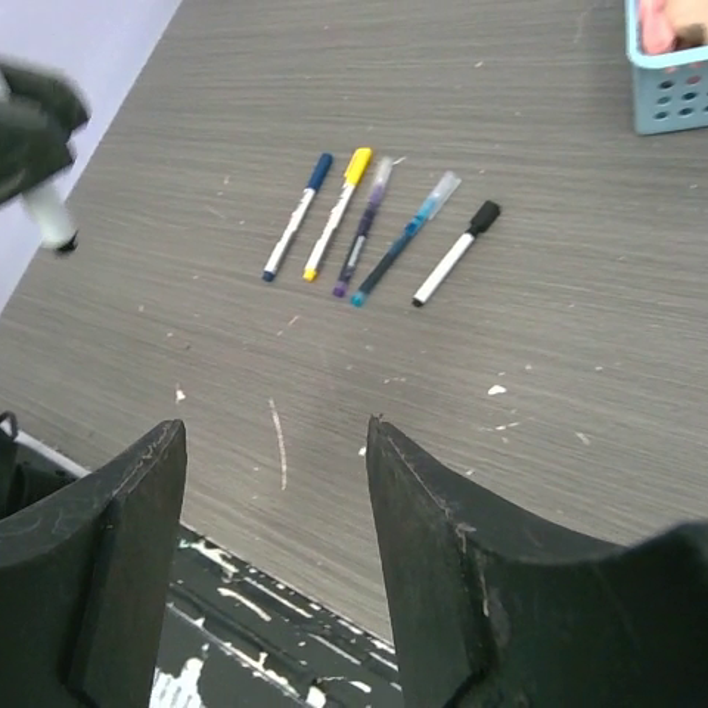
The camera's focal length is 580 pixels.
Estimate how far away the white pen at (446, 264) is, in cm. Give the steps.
Real span ≈ 10.3 cm
Edge pixels: (414, 305), (495, 204)
Apparent span = sqrt((495 - 414)^2 + (305 - 204)^2) = 129 px
Depth = focal length * real span / apparent span = 580 * 10.3 / 129 = 46.3 cm
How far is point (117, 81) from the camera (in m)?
0.812
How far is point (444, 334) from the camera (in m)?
0.450
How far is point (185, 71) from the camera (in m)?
0.737
